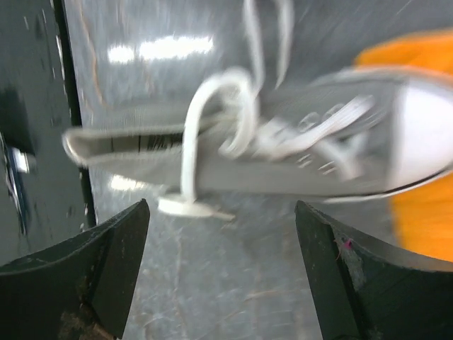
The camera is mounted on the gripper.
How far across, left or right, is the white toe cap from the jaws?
right by 0.122 m
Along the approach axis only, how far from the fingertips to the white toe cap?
approximately 0.043 m
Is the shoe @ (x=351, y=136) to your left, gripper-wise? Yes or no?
no
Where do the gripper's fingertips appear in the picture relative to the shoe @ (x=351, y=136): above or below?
below
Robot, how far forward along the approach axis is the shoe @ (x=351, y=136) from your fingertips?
approximately 0.044 m
